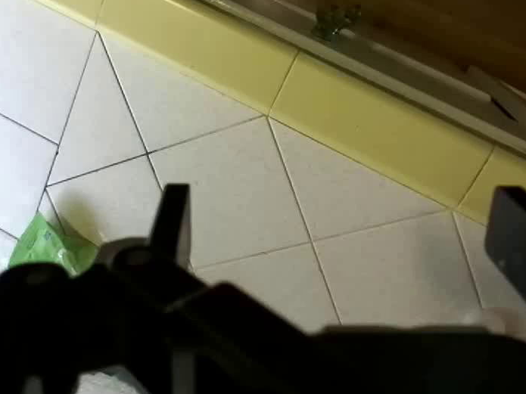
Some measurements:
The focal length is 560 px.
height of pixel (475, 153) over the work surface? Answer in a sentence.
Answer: It's 0.0 centimeters up.
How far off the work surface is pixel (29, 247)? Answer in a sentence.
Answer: It's 1.9 centimeters up.
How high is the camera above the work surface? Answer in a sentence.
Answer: It's 40.5 centimeters up.
